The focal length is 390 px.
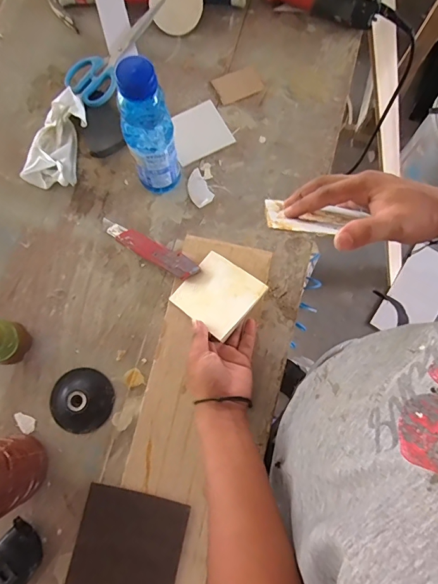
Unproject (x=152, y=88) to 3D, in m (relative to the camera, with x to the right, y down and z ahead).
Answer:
(-0.071, -0.216, 0.416)

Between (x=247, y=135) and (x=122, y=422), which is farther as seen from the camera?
(x=247, y=135)

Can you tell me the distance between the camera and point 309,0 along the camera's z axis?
63.5cm

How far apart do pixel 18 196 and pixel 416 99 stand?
154.3 cm

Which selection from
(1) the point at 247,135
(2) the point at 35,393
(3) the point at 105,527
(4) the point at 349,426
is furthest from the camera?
(1) the point at 247,135

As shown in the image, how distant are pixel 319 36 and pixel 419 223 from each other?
498 mm

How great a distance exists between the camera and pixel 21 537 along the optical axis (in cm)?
47.2

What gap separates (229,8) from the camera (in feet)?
2.163

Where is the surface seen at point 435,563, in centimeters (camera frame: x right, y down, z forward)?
(9.3, 11.7, 16.9)

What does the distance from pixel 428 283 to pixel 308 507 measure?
117.6 centimetres

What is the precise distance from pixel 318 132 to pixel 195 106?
200mm

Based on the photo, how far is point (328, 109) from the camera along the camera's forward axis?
622 millimetres

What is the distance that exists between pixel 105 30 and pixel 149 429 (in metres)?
0.629

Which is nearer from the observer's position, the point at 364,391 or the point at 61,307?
the point at 364,391

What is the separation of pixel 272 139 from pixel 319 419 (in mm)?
440

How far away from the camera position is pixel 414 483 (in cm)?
21.2

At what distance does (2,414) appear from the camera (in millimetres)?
527

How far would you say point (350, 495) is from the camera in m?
0.281

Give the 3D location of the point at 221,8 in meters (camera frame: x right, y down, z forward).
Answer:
(0.004, -0.477, 0.659)

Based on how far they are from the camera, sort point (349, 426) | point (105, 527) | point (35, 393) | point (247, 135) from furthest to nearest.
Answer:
point (247, 135) → point (35, 393) → point (105, 527) → point (349, 426)

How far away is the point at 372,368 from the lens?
334mm

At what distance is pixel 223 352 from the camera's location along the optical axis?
50.2cm

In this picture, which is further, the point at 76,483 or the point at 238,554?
the point at 76,483
